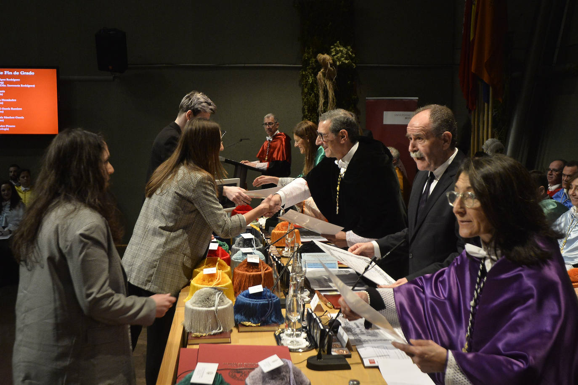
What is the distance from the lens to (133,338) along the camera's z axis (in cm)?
251

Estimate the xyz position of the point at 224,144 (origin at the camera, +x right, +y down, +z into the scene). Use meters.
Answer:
(-1.08, -0.81, 8.09)

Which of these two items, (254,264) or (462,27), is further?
(462,27)

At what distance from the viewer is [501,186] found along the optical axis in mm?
1290

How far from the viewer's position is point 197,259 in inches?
95.0

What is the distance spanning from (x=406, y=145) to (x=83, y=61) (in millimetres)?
5249

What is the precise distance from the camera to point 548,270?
4.00 ft

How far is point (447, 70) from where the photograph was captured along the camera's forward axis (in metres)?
8.16

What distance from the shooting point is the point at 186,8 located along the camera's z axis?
7652 millimetres

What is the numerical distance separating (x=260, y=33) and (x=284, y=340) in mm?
6837

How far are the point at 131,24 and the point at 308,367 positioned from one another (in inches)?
287

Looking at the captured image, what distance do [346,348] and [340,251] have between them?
0.37 m

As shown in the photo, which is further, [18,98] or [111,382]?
[18,98]

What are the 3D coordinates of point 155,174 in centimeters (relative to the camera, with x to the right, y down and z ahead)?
(-68, -9, 244)

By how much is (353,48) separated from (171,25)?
2975 millimetres

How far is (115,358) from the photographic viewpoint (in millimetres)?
1502

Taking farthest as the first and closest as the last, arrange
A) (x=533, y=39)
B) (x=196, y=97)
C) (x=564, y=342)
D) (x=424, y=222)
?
(x=533, y=39)
(x=196, y=97)
(x=424, y=222)
(x=564, y=342)

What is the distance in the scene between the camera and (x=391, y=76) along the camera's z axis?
8.08m

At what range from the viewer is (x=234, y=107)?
7863mm

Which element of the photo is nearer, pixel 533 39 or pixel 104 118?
pixel 533 39

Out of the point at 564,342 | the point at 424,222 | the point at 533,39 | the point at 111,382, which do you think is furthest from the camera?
the point at 533,39

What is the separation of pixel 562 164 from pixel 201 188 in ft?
14.3

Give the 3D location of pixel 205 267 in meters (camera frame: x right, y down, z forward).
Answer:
(-0.40, 0.36, 2.29)
